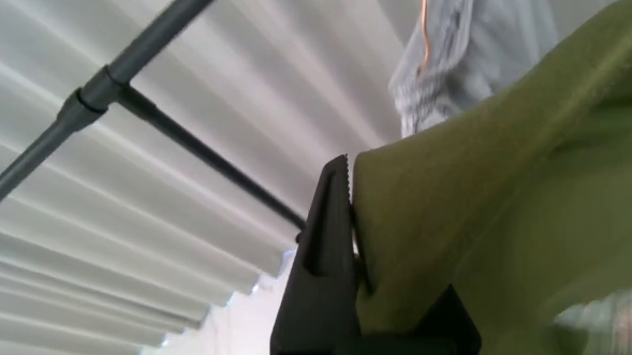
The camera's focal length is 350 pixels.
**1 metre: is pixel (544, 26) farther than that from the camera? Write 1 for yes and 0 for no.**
0

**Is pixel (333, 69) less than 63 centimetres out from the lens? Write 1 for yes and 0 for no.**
0

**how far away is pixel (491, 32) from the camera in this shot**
41.0 centimetres.

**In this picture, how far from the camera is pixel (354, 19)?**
97.1 centimetres.

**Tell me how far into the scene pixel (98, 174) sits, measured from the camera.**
108.7 centimetres.

